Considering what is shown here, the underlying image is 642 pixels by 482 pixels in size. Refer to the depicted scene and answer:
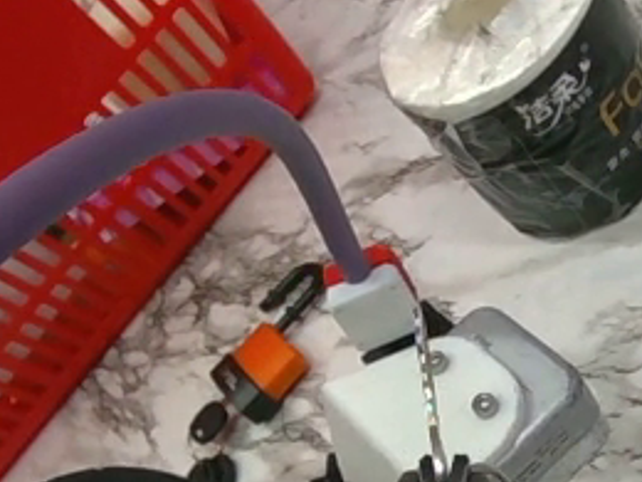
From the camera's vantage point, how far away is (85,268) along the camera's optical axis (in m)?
0.606

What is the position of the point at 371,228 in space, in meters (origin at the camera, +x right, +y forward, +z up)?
(0.029, 0.542, 0.006)

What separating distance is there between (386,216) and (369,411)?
1.059ft

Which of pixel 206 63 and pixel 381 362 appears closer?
pixel 381 362

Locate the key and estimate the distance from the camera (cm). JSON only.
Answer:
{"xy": [428, 367], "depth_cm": 21.9}

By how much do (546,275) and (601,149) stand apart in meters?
0.069

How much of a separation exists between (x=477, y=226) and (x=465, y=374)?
0.924 feet

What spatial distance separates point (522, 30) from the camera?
37.7cm

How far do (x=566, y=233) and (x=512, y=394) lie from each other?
25.0 centimetres

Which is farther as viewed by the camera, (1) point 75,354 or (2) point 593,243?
(1) point 75,354

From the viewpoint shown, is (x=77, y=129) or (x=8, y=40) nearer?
(x=8, y=40)

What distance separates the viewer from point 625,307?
15.96 inches

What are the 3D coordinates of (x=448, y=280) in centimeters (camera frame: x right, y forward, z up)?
(6.4, 48.3, -1.9)

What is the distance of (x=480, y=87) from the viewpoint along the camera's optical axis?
378mm

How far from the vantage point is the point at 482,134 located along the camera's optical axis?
394 millimetres

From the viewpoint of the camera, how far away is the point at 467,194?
1.661 feet

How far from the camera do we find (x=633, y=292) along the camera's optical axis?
407 millimetres

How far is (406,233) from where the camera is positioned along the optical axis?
52.2cm
